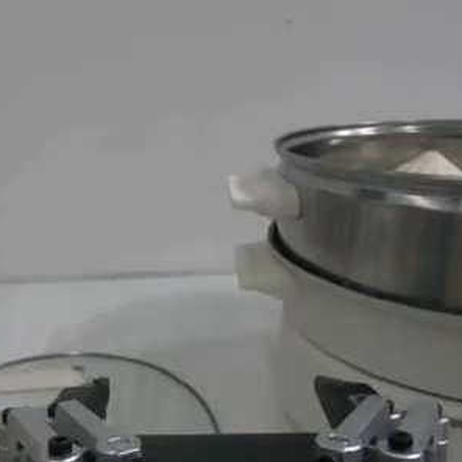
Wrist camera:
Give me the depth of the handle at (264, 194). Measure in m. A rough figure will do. about 0.35 m
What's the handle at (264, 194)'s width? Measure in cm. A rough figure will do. about 5 cm
